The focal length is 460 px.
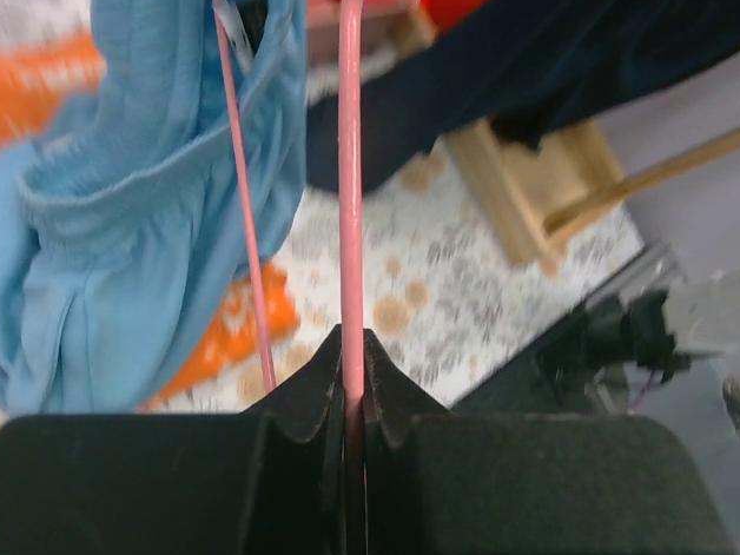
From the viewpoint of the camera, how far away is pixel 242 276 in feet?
1.167

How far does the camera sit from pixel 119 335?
0.821ft

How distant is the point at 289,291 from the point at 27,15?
0.313 m

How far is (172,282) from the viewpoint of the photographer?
0.273m

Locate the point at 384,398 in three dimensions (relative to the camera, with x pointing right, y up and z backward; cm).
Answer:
(0.3, -2.3, -8.6)

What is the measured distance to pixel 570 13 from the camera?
31.4 centimetres

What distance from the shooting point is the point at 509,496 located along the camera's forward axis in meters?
0.030

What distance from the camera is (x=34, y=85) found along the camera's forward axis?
0.324 metres

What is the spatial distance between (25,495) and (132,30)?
0.224m

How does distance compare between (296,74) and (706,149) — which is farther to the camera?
(706,149)

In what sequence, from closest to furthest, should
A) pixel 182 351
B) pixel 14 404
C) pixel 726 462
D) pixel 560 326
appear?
pixel 14 404, pixel 182 351, pixel 560 326, pixel 726 462

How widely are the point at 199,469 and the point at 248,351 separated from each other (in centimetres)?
33.9

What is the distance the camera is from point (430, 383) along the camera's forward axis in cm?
46.8

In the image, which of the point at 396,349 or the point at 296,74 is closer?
the point at 296,74

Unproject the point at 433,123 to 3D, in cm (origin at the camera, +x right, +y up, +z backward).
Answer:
(5.5, 13.5, -40.5)

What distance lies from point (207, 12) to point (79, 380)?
19.5cm

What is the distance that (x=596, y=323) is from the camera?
1.908 ft

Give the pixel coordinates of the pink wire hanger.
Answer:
(352, 230)
